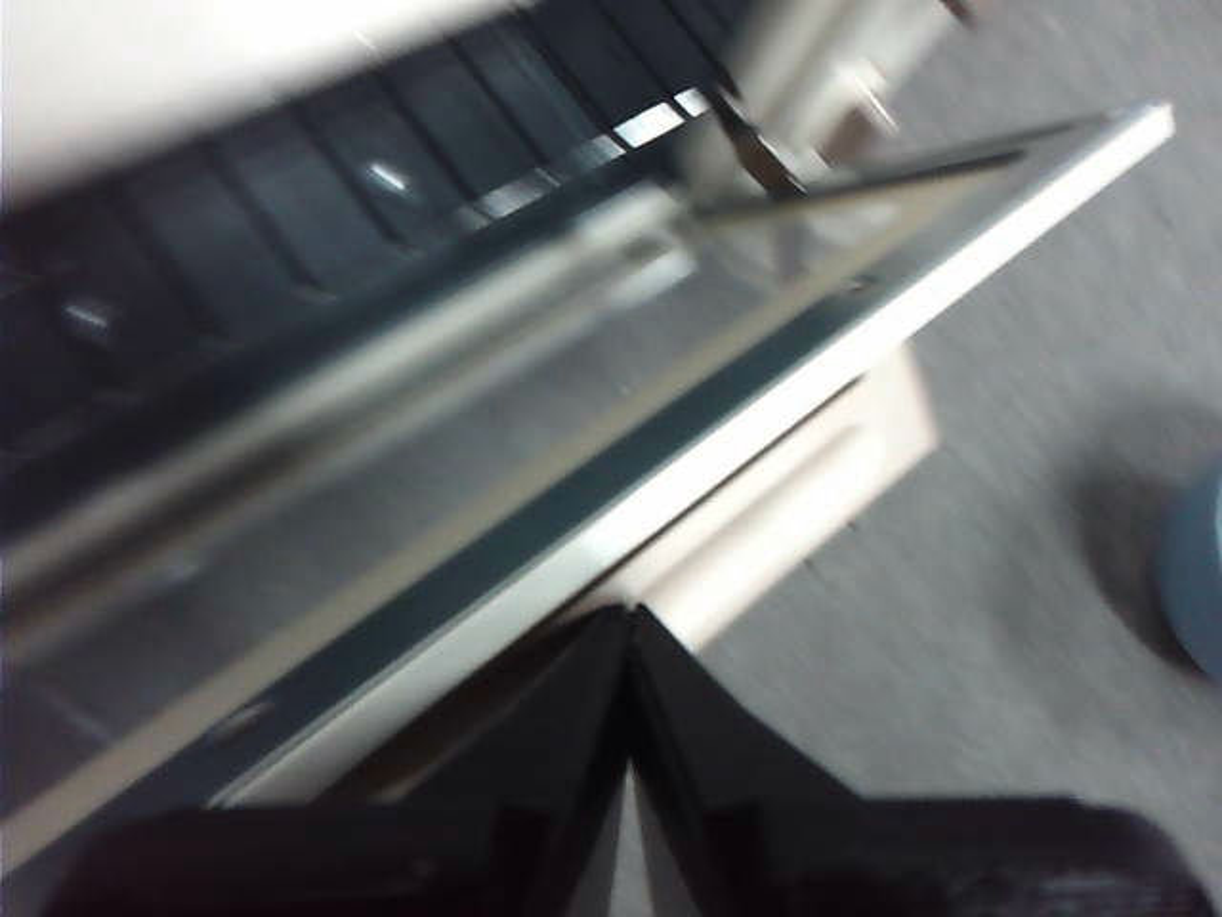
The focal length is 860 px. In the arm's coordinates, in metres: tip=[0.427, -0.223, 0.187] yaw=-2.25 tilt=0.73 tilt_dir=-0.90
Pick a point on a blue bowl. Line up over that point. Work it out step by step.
Blue bowl: at (1190, 549)
Spot straight below the gripper: (527, 729)
Offset right in the picture: about 0.264 m
Offset up in the picture: about 0.071 m
Picture right, in the arm's axes = (cos(yaw), sin(yaw)) = (cos(-2.25), sin(-2.25)) = (-0.628, -0.778)
Picture up, in the arm's axes = (-sin(yaw), cos(yaw)) = (0.778, -0.628)
Move = offset right * picture right + offset up * picture up = 0.264 * (-0.628, -0.778) + 0.071 * (0.778, -0.628) = (-0.111, -0.250) m
New position = tip + move = (0.427, -0.223) + (-0.111, -0.250) = (0.316, -0.473) m
Length of the move = sqrt((-0.111)^2 + (-0.250)^2) = 0.274 m
Lined up before moving (within 0.02 m)? 0.274 >= 0.02, so no
